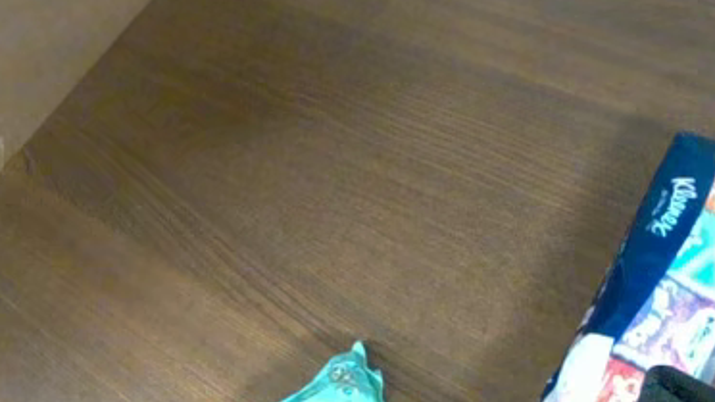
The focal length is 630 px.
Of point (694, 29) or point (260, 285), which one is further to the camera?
point (694, 29)

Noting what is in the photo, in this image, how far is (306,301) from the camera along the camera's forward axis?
0.460 m

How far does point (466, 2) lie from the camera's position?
1.875 ft

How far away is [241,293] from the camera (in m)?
0.474

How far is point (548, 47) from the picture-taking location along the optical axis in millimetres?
529

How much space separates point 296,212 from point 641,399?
41.8 centimetres

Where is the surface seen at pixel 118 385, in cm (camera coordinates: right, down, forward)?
(-17.7, 13.6, 45.7)

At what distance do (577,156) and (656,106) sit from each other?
0.073 meters

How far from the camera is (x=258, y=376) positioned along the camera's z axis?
17.29 inches

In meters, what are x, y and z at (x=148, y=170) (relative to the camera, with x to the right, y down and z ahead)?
(-0.187, -0.028, 0.550)

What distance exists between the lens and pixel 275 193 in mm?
511

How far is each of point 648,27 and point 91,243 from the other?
499 mm

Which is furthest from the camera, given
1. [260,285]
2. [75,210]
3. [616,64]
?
[75,210]

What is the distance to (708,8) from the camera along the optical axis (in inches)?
20.31

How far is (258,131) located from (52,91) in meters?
0.223

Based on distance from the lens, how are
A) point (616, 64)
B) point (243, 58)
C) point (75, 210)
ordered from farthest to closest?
point (243, 58)
point (75, 210)
point (616, 64)

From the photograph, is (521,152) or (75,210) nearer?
(521,152)

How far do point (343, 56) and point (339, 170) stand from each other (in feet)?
0.401

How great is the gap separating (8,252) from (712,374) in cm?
53.6

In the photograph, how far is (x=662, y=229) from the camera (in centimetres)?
37.5

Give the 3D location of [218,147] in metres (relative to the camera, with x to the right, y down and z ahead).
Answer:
(-0.124, -0.048, 0.546)

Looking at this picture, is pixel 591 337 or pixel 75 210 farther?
pixel 75 210

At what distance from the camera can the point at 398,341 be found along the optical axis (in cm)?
43.2
